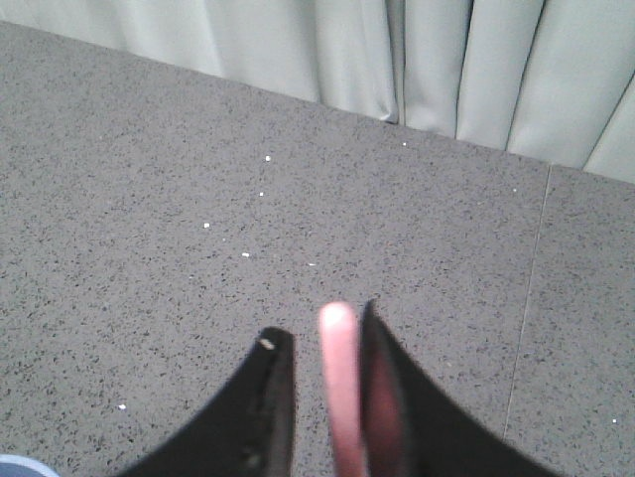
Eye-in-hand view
Input: Which is the more distant of point [93, 230] and point [164, 88]?
Output: point [164, 88]
Input: For this image, determine the depth of point [443, 223]. Report lengths in m.
Output: 0.408 m
Input: closer to camera: point [491, 266] or point [62, 345]?
Output: point [62, 345]
Input: Please report the distance between the lens and point [273, 287]. Report lengths in m.
Output: 0.361 m
Input: Say the depth of point [593, 269]. Report lengths in m.
Output: 0.378 m
Input: Estimate the real-world distance between point [273, 287] and point [593, 269]. Report lengths in m.
Output: 0.245 m
